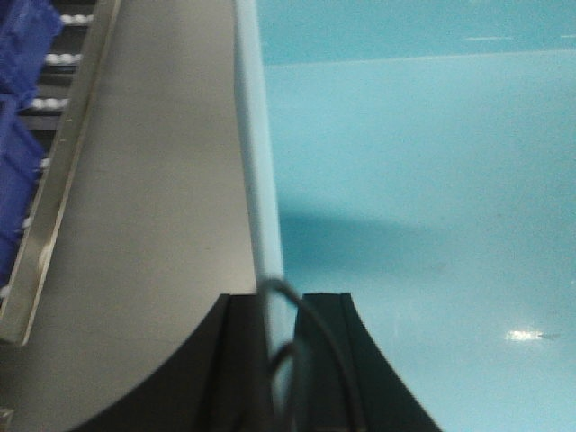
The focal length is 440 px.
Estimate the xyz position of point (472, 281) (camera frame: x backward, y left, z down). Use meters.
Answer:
(-0.203, -0.089, 0.039)

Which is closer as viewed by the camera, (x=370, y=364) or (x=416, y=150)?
(x=370, y=364)

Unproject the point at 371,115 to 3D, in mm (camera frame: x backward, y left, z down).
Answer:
(-214, -45, -39)

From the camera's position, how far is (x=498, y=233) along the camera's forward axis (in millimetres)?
206

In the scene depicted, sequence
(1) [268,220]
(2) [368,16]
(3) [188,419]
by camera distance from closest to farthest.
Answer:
(3) [188,419]
(1) [268,220]
(2) [368,16]

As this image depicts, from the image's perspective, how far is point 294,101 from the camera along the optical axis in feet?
0.72

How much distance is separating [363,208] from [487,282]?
0.07m

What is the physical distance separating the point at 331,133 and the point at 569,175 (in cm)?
11.5

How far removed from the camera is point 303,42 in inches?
8.20

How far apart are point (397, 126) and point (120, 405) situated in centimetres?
17.8

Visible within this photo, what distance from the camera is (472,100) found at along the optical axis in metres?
0.22

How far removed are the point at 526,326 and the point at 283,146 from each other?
0.14 meters

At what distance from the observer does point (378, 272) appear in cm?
20.7

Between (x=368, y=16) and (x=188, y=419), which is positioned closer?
(x=188, y=419)

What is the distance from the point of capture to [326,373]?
8.3cm

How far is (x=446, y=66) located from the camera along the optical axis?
0.22 m

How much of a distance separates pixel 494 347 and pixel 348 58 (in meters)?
0.15

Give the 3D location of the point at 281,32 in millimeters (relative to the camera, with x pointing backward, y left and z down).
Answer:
(-204, -2, -75)

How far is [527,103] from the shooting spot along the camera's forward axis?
22.1 cm

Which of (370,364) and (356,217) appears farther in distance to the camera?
(356,217)

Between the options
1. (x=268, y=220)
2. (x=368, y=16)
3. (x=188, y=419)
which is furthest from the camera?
(x=368, y=16)

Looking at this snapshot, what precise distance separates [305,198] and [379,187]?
0.114 ft

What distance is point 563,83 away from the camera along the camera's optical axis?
0.733 ft
